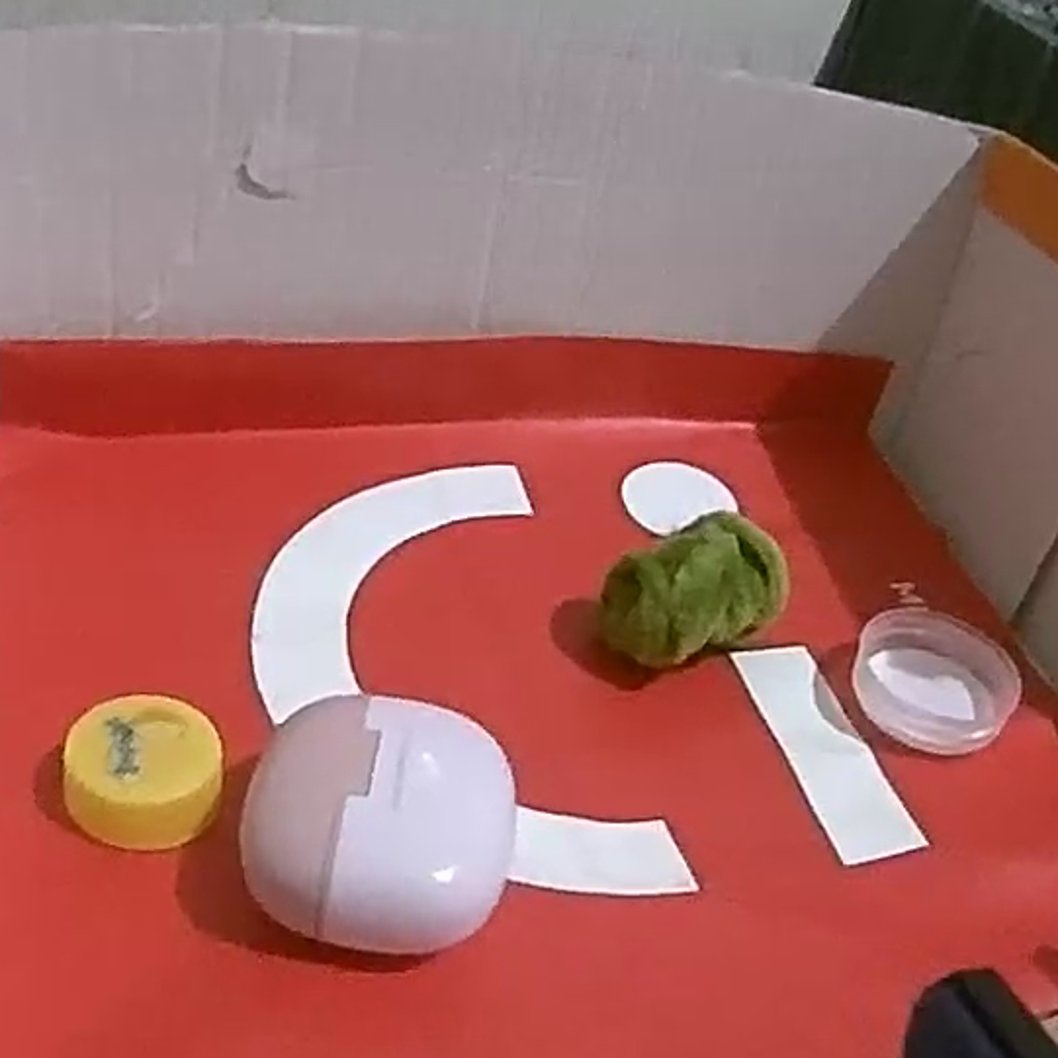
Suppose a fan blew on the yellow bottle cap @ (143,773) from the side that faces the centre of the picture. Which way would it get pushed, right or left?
Left.
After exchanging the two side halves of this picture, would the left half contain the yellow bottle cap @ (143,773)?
No.
